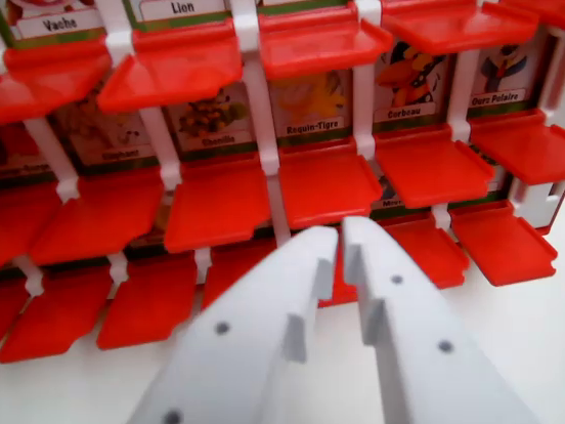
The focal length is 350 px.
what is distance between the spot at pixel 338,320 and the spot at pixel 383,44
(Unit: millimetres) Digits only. 115
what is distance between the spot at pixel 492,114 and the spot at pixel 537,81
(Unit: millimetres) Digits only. 16
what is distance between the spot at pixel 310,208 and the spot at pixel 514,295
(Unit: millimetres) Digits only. 115
